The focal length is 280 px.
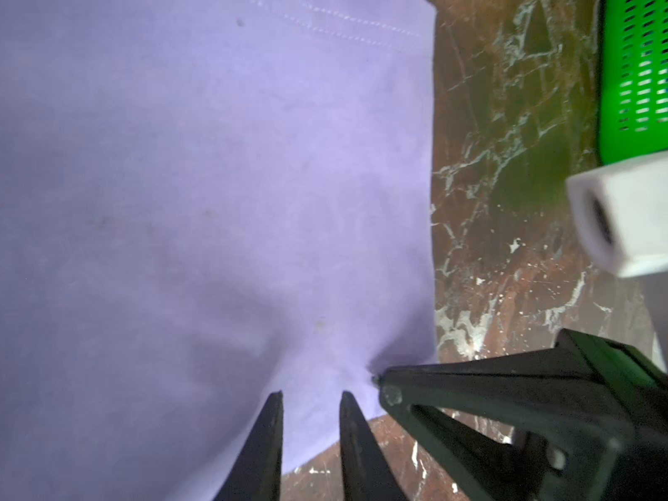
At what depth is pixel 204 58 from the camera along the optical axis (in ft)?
0.301

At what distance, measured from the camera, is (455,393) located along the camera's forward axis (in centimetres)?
11.9

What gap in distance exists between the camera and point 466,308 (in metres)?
0.207

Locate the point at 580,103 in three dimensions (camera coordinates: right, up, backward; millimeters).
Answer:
(229, 129, -283)

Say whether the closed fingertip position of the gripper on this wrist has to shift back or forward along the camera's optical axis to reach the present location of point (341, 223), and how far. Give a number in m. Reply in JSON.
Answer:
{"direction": "forward", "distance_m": 0.034}

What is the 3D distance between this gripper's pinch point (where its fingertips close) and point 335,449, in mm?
74

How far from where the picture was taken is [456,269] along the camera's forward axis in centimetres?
19.7

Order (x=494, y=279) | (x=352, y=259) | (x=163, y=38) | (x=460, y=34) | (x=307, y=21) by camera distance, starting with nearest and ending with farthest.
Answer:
1. (x=163, y=38)
2. (x=307, y=21)
3. (x=352, y=259)
4. (x=460, y=34)
5. (x=494, y=279)

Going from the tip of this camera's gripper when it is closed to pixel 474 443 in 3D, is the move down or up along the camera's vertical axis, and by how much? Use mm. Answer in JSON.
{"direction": "down", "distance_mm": 32}

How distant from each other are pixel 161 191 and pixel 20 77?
42 mm

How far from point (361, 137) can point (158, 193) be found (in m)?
0.088

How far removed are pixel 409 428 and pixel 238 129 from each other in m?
0.140

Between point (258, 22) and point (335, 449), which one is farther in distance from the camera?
point (335, 449)

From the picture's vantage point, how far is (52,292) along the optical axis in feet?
0.250

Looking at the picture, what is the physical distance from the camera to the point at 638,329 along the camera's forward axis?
42.7 centimetres

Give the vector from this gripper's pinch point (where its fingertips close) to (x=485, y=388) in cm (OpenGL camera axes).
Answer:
(6.7, 0.0, -2.1)

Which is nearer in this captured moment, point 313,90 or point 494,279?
point 313,90

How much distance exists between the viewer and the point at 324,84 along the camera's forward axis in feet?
0.382

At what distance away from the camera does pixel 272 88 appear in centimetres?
10.5

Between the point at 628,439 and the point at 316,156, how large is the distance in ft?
0.429

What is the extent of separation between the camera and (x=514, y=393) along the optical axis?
0.110m

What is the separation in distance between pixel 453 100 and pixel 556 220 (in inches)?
6.60

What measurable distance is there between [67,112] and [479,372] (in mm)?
169

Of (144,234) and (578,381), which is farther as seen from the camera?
(578,381)

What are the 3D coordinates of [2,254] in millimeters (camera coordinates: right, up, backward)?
(-91, -1, -69)

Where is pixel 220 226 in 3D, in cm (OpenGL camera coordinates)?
(-4.2, 0.8, -9.9)

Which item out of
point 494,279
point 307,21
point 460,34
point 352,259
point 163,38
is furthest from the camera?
point 494,279
